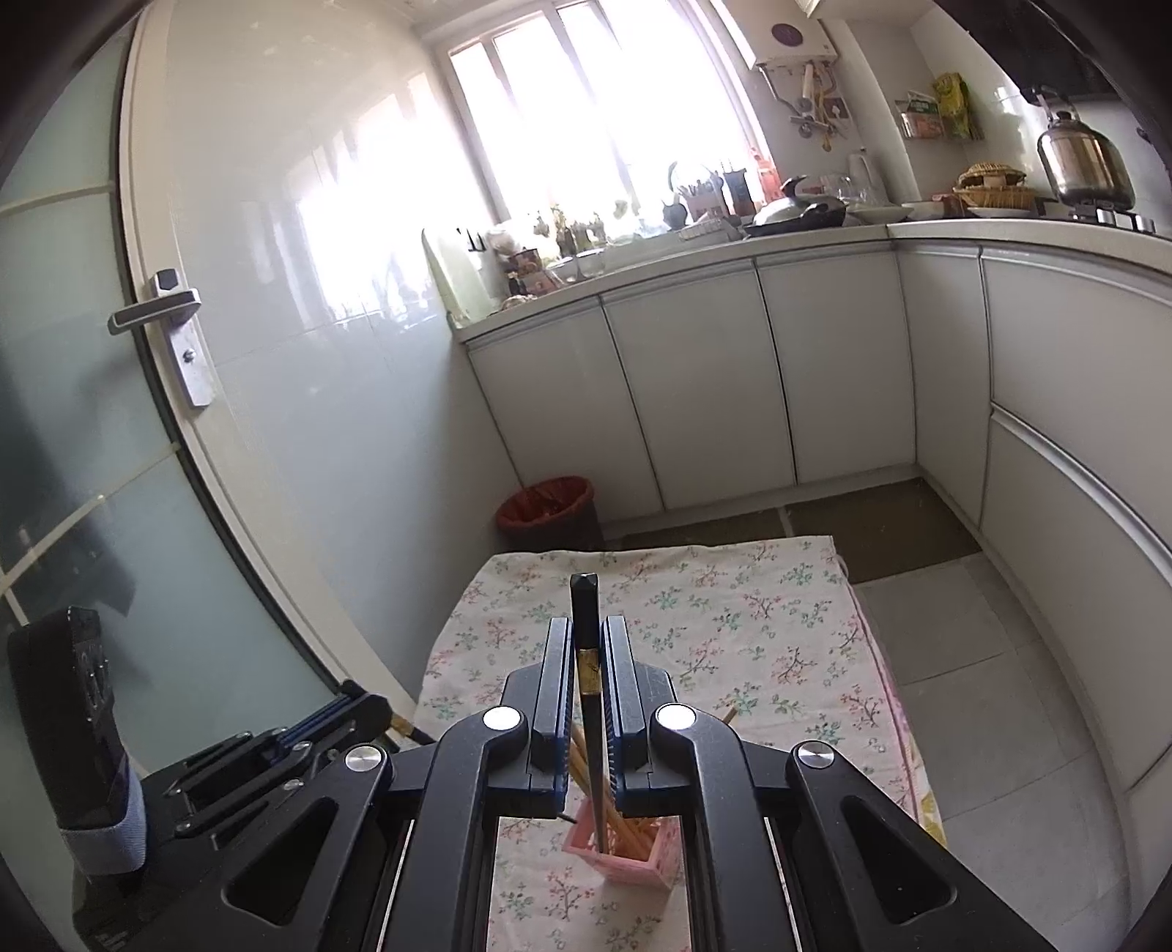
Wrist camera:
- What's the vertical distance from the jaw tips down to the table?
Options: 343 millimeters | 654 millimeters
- 343 millimeters
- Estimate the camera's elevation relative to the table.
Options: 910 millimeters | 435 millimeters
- 435 millimeters
